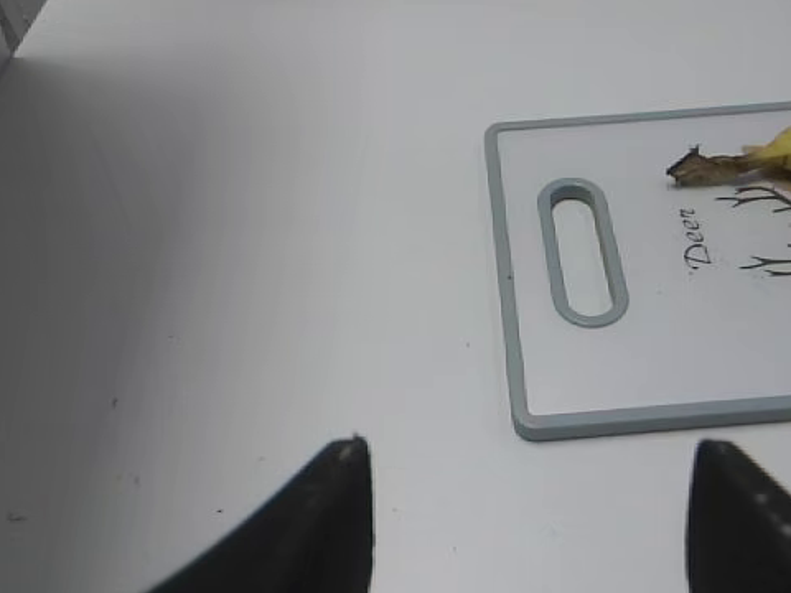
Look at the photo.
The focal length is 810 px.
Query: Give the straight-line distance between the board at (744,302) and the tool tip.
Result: 32.6 centimeters.
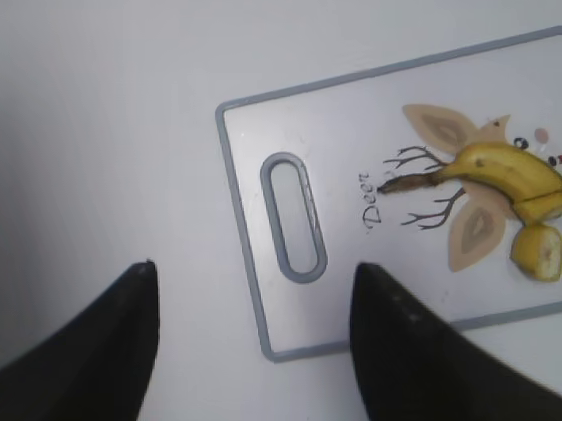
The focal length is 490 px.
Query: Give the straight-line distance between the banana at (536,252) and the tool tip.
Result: 33.0 centimeters.
